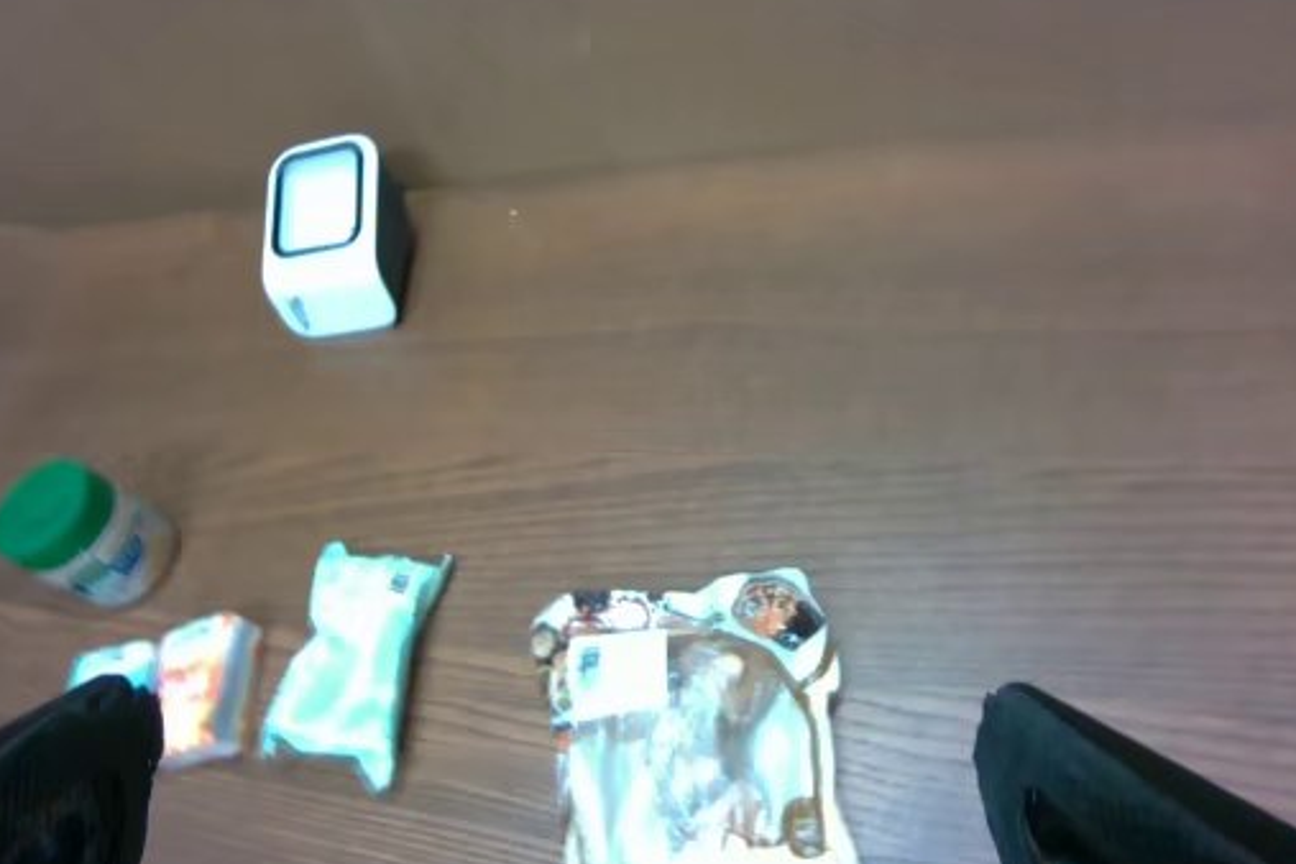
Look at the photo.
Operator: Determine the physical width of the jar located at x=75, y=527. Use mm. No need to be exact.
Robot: 66 millimetres
